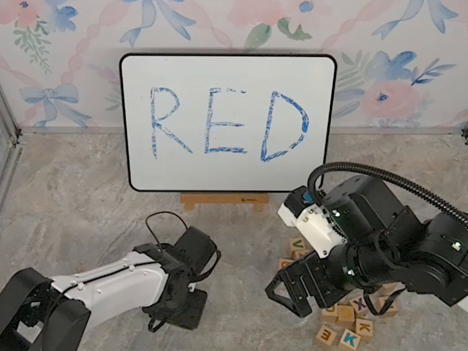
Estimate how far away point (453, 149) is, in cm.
121.0
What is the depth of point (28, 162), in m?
1.178
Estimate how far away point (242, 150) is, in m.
1.010
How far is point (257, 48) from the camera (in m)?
1.089
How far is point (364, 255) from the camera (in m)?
0.552
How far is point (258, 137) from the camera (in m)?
0.998
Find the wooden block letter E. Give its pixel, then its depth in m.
(326, 335), 0.875 m
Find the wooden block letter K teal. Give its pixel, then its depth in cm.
(348, 341), 86.7 cm
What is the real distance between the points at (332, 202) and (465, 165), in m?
0.813
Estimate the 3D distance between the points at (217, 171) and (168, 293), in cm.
39.1
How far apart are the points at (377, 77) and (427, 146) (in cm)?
22.5
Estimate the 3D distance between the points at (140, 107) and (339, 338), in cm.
58.0
